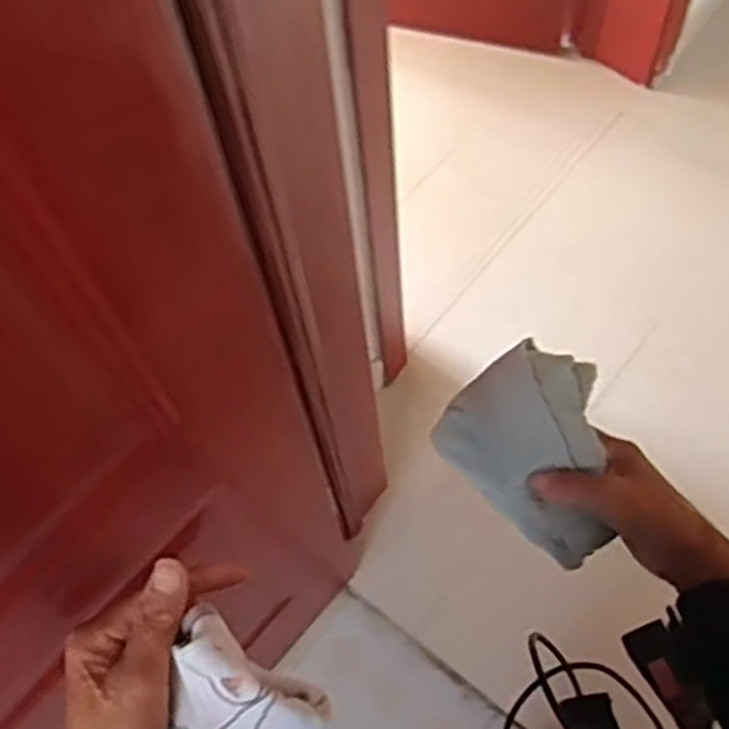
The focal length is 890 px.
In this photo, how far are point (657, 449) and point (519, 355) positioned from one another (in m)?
1.015

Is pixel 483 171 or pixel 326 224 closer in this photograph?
pixel 326 224

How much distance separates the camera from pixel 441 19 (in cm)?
192.8

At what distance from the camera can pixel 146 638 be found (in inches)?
16.69

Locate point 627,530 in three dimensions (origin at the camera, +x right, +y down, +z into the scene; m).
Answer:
(0.165, 0.104, 0.554)

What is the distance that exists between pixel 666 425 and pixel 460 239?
523 millimetres

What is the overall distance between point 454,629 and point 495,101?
102.3cm

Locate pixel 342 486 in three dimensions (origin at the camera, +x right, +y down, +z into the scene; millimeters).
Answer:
(-30, 165, 1203)

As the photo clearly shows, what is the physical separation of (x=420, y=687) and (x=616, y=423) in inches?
22.31

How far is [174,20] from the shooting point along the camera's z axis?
511mm

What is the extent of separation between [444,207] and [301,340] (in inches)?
35.76

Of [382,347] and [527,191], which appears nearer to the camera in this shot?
[382,347]

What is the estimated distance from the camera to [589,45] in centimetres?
179.5

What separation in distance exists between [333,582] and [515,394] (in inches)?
35.00

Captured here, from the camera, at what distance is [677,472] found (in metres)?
1.498

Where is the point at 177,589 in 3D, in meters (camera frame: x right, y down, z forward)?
(-0.090, 0.109, 0.433)

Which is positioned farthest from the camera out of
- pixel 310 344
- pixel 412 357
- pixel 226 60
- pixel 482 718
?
pixel 412 357

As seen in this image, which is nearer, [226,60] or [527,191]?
[226,60]

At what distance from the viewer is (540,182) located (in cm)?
179.9

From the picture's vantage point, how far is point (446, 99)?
70.81 inches

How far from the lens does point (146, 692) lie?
41.5cm

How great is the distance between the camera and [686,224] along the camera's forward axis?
1.639 metres

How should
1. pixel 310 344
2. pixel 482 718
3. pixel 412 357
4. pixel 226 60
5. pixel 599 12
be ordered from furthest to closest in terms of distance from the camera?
pixel 599 12, pixel 412 357, pixel 482 718, pixel 310 344, pixel 226 60
